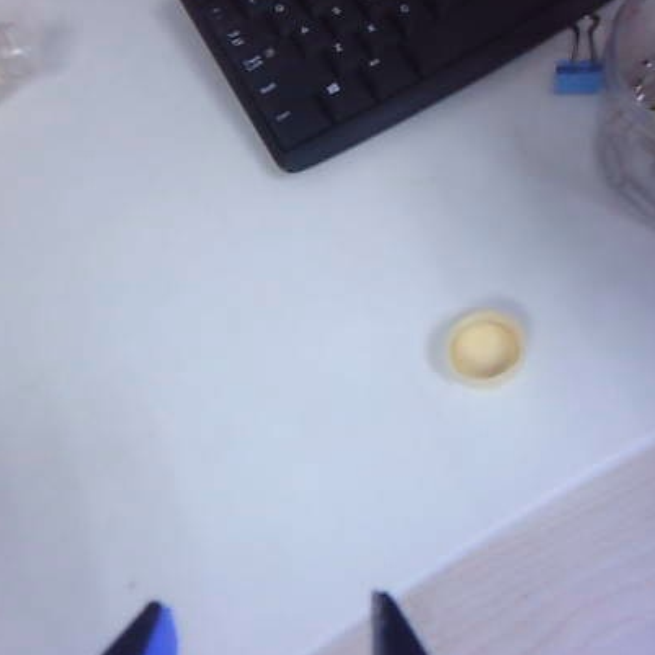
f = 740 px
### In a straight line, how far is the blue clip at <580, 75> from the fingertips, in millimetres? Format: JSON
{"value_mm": 329}

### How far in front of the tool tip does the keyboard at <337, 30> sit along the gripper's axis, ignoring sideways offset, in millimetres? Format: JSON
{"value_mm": 338}

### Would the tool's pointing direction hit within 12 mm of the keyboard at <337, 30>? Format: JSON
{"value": false}

